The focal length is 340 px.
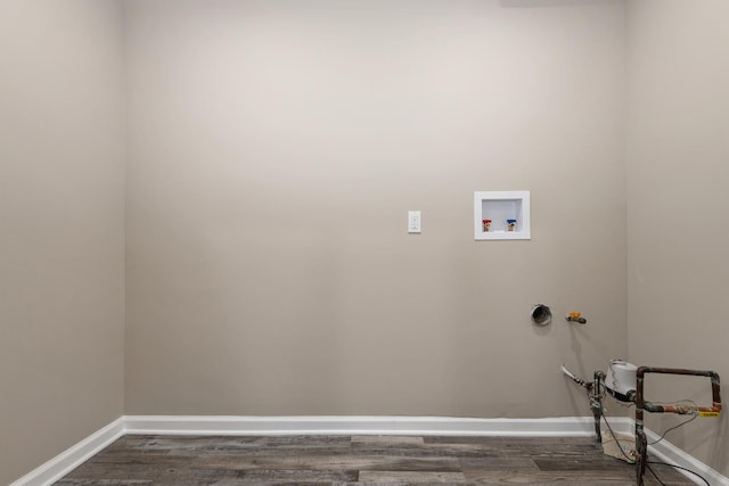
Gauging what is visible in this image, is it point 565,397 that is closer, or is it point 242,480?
point 242,480

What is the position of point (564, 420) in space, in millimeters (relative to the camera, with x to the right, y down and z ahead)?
(1101, 979, 1888)

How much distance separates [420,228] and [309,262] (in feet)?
2.16

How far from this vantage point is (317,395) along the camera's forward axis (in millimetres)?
1926

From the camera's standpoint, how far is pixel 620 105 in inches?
75.2

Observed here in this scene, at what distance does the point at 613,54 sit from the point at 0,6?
2.86 meters

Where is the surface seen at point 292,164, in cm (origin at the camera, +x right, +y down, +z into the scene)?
(-41, -45, 194)

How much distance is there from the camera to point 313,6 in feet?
6.36

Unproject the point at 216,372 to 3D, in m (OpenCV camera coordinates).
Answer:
(-0.83, 0.73, 1.93)

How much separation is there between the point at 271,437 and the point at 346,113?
6.06 feet

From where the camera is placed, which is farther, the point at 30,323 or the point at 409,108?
the point at 409,108

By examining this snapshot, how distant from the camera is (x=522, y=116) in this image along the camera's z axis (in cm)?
192

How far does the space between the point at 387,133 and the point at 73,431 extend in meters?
2.17

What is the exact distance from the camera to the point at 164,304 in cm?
194

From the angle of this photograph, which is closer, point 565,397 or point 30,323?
point 30,323

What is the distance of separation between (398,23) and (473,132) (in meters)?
0.75

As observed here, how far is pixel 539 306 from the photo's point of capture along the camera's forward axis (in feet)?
6.23

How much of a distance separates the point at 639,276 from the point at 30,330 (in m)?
2.89

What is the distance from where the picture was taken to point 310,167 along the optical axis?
1.94 metres

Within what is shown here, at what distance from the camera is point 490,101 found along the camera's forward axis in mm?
1923

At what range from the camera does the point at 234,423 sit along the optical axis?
191 cm
